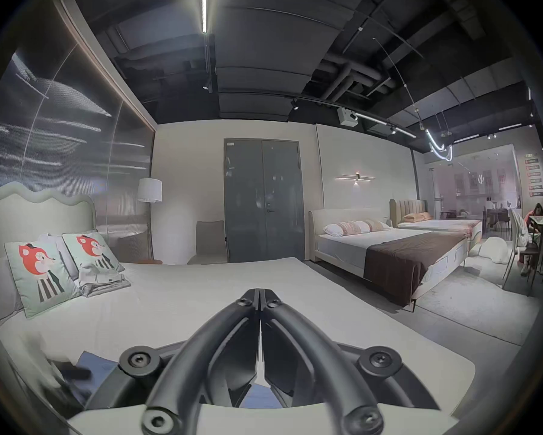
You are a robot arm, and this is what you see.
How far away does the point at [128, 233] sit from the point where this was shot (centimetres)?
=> About 183.5 centimetres
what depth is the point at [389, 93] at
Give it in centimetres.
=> About 258.9 centimetres
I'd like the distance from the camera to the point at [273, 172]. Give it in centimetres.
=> About 307.7 centimetres
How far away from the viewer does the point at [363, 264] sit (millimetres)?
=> About 1736 millimetres
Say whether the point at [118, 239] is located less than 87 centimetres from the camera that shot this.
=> No
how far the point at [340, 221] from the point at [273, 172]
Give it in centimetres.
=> About 156.3 centimetres
